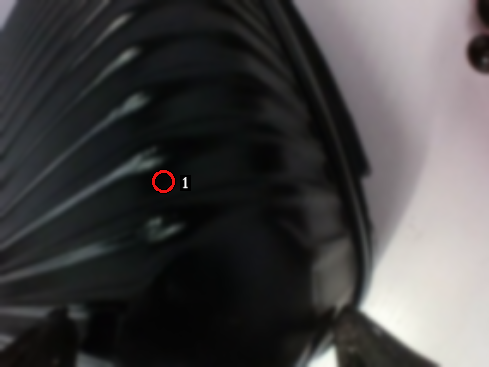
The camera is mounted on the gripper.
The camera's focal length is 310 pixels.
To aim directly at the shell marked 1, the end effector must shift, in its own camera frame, up.
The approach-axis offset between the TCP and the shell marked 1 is 0.7 inches.
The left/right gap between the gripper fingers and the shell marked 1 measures 0.5 inches left.
